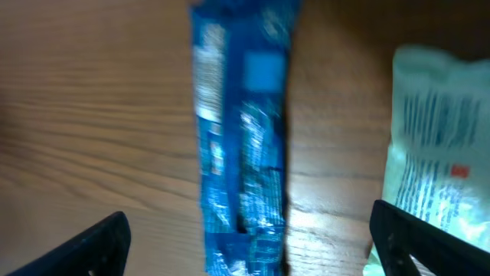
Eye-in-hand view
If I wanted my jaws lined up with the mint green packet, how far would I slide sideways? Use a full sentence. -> The left-right offset of the mint green packet with respect to the end effector is 8.3 centimetres to the right.
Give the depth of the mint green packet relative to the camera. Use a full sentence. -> The range from the camera to the mint green packet is 10.5 centimetres.
